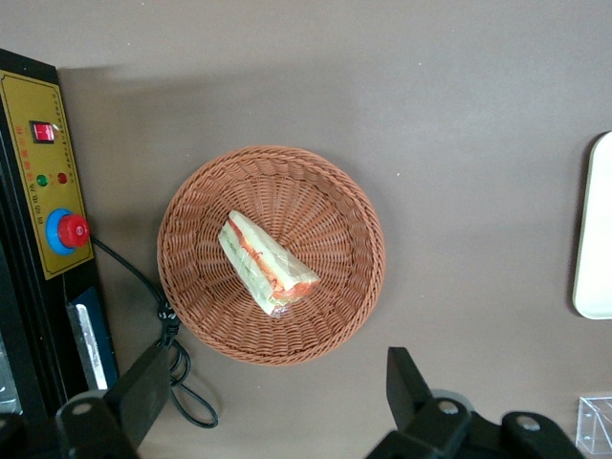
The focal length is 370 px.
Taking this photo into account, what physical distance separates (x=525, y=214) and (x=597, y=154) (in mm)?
115

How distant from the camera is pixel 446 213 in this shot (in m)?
0.511

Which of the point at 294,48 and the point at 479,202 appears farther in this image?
the point at 479,202

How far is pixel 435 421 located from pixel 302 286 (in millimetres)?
317

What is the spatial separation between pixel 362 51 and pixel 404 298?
34.1 centimetres

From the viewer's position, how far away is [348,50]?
468mm

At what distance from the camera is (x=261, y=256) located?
0.431 meters

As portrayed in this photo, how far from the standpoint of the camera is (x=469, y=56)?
1.531 ft

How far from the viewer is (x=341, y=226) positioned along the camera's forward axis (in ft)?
1.645

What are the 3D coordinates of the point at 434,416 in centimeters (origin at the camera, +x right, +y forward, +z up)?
(3.4, 10.0, -5.0)

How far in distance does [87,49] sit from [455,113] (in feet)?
1.585

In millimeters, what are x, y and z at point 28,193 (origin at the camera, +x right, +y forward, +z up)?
(-304, 400, 44)

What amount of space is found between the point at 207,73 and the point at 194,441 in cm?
56.4

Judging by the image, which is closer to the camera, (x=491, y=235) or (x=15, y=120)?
(x=15, y=120)

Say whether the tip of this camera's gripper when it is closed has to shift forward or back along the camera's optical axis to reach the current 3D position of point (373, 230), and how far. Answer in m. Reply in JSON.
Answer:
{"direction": "forward", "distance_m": 0.297}

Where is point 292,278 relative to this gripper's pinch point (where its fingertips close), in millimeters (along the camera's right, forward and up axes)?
(-6, 244, 4)

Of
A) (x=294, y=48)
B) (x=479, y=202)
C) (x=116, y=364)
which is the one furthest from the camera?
(x=116, y=364)

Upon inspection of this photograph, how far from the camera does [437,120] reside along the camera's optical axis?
484 millimetres

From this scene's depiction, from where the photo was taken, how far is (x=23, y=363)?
397 millimetres

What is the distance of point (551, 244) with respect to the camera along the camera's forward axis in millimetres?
517

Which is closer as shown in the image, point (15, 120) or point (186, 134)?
point (15, 120)

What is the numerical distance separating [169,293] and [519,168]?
0.495m

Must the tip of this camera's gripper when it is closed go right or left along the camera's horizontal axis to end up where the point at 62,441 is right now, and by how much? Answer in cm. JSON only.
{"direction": "left", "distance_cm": 4.8}

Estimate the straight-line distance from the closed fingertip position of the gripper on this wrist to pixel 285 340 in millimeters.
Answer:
371

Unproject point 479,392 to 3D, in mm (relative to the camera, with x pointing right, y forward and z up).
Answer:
(265, 571, -245)

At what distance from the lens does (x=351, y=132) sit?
0.489 meters

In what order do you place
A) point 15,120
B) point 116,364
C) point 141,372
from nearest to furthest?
point 141,372 < point 15,120 < point 116,364
